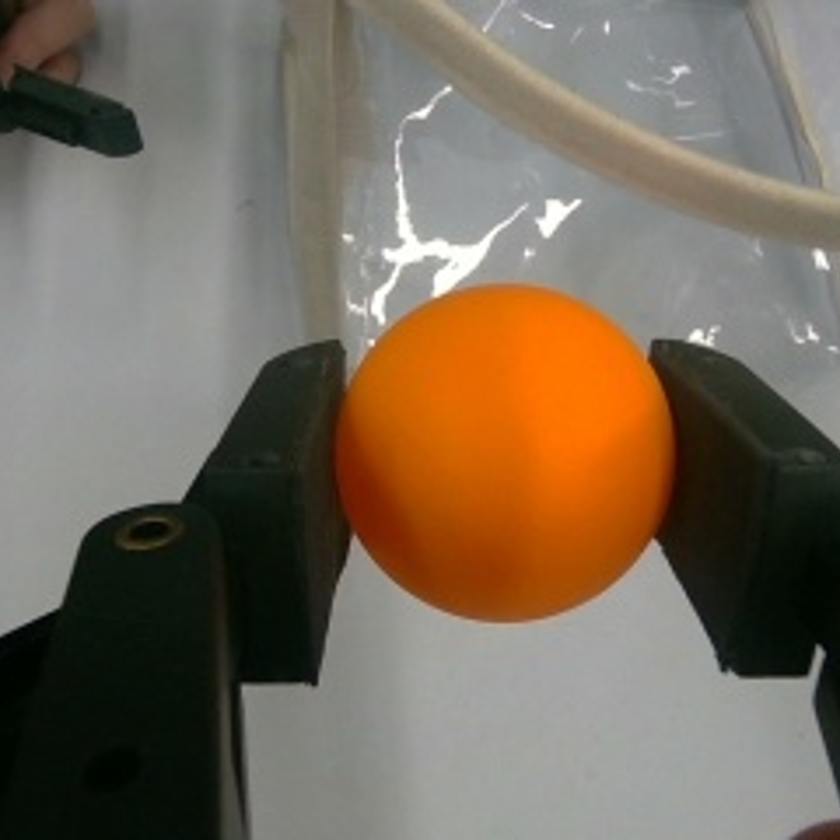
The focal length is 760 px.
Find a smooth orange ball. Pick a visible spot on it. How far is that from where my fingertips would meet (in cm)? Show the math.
Where the fingertips would meet: at (503, 464), depth ≈ 11.2 cm
Smooth orange ball: at (502, 428), depth ≈ 8.7 cm
Forward = object depth - fingertip depth = 8.7 - 11.2 = -2.5 cm
Right of the fingertips ≈ -0.2 cm
Down from the fingertips ≈ -0.5 cm
Distance = √(forward² + right² + down²) = √((-2.5)² + (-0.2)² + (-0.5)²) = 2.6 cm
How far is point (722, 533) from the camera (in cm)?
8.4
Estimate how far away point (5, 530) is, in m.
0.301
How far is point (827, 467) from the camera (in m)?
0.074
